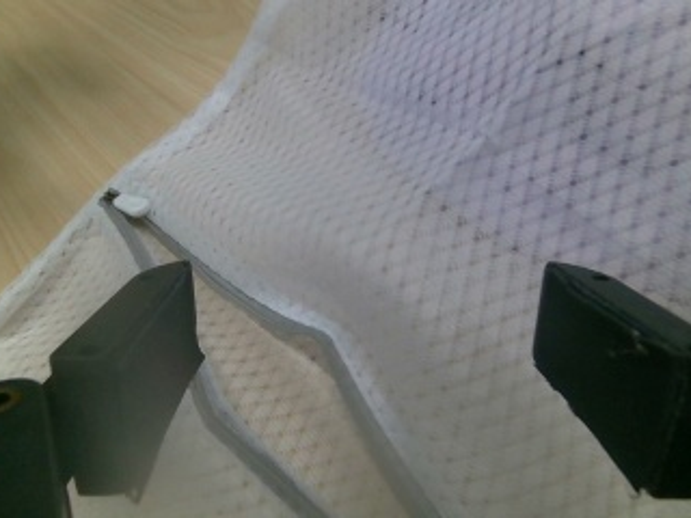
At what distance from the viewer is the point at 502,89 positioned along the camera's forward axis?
17.6 centimetres

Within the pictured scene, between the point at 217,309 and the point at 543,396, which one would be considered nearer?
the point at 543,396

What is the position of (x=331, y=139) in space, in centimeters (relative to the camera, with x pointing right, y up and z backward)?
(-0.6, 5.2, -20.2)

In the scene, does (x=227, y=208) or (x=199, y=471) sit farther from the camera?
(x=227, y=208)

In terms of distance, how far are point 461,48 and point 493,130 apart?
0.039 meters

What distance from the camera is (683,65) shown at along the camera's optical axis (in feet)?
0.466

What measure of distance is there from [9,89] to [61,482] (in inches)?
12.49

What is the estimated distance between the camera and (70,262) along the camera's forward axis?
0.213m

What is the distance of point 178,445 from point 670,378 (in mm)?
150

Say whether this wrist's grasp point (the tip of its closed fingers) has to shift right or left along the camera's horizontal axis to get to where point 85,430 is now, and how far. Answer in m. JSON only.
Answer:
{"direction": "left", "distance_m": 0.040}

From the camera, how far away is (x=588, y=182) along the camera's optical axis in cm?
15.7

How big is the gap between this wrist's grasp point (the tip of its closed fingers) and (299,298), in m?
0.067

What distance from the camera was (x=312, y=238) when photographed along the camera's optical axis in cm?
18.3

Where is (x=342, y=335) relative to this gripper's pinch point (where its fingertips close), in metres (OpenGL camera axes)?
(-0.005, -0.020, -0.051)

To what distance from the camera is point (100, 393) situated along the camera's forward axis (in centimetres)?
6.3

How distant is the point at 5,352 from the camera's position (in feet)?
0.647

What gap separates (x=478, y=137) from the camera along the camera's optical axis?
178 mm

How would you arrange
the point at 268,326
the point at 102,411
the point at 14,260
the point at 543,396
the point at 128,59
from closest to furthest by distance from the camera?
the point at 102,411 < the point at 543,396 < the point at 268,326 < the point at 14,260 < the point at 128,59

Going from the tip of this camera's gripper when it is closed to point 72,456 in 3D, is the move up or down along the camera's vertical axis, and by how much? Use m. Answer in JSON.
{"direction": "down", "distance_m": 0.022}

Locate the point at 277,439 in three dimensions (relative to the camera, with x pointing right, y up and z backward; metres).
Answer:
(-0.023, -0.061, -0.159)

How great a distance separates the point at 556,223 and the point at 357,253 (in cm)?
6.8

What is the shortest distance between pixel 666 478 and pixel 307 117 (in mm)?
182

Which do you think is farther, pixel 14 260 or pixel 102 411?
pixel 14 260

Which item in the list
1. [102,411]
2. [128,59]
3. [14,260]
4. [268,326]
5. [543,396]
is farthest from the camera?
[128,59]

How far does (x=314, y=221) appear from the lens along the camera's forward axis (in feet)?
0.612

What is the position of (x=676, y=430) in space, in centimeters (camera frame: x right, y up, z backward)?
(4.6, -2.4, -6.7)
